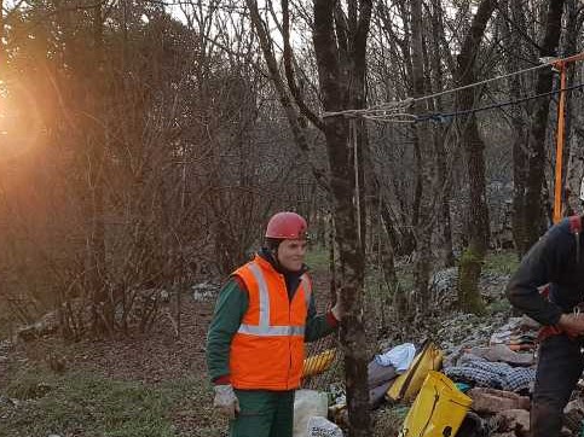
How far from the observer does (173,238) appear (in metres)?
11.7

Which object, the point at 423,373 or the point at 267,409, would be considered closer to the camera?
the point at 267,409

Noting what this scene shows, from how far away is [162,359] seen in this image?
9996 millimetres

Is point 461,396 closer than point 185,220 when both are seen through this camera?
Yes

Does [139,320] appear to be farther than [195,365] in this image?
Yes

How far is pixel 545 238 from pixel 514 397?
6.97 ft

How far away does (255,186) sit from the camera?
15.9m

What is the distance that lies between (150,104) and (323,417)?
742 cm

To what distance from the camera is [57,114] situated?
12.2 m

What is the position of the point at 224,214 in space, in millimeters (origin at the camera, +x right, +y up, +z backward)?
(-1231, 45, -14647)

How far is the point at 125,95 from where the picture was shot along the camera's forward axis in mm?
12496

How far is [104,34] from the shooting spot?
1415cm

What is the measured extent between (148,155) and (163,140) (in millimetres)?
510

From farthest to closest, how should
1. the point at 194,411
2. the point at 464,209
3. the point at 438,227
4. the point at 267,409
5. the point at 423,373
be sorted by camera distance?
the point at 464,209 > the point at 438,227 > the point at 194,411 > the point at 423,373 > the point at 267,409

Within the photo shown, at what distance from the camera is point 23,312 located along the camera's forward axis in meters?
12.1

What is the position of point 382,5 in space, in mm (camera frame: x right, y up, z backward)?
(1254, 2851, -10397)

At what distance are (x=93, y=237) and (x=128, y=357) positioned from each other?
75.3 inches

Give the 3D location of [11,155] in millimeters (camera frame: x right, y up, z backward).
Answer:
(-4222, 913, -12534)

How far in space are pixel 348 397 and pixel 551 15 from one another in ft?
15.9

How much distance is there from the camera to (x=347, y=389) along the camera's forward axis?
14.2ft

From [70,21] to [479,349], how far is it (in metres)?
10.5

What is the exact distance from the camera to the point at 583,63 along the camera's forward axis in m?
7.01

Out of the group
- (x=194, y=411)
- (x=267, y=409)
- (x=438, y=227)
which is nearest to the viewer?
(x=267, y=409)
